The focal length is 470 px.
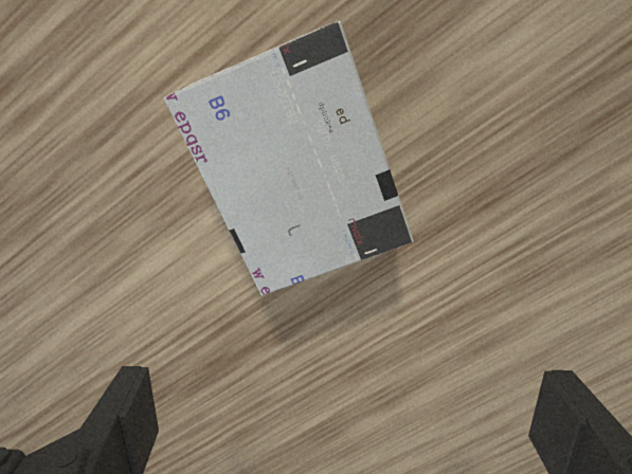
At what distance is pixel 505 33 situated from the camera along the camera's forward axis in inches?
7.36

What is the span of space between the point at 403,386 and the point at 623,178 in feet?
0.480

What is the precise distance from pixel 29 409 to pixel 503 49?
298 mm

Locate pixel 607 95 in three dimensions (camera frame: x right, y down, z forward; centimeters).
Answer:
(12.1, -5.9, 19.9)

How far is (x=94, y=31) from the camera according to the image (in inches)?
7.01

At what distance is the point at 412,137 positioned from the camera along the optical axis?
202 millimetres

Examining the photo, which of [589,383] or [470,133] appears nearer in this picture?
[470,133]

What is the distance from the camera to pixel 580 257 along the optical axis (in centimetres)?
23.0

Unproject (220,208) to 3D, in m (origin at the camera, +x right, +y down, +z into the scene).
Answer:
(-0.035, -0.010, 0.167)

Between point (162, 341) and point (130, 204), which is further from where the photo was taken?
point (162, 341)

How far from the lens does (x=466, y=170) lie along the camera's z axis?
210 mm

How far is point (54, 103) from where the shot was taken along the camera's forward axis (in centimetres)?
18.8

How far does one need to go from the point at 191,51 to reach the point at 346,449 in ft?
0.751

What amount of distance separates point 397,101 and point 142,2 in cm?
10.9

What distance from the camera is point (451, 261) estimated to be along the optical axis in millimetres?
228

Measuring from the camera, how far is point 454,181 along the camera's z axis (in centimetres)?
21.1
